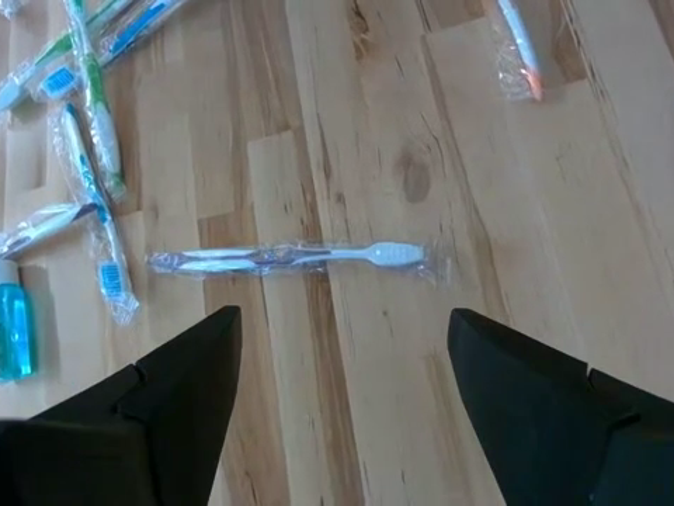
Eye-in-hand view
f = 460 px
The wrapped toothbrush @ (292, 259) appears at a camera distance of 29.4 centimeters.
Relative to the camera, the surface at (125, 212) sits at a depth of 33.6 centimeters.
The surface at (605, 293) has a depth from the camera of 25.4 centimeters.
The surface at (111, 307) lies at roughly 31.9 centimeters from the camera.
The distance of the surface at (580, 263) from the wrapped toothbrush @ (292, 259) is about 16.7 centimeters.
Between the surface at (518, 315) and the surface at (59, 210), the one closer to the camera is the surface at (518, 315).
